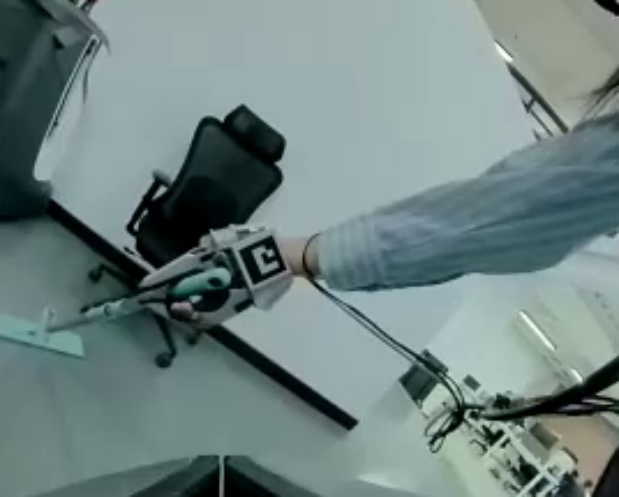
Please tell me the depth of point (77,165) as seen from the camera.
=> Roughly 1675 mm
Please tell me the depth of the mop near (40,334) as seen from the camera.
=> Roughly 940 mm
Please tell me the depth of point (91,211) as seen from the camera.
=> Roughly 1740 mm
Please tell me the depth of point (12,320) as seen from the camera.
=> Roughly 891 mm
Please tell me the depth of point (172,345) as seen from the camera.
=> Roughly 1397 mm
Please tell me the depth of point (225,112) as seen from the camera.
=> Roughly 1774 mm
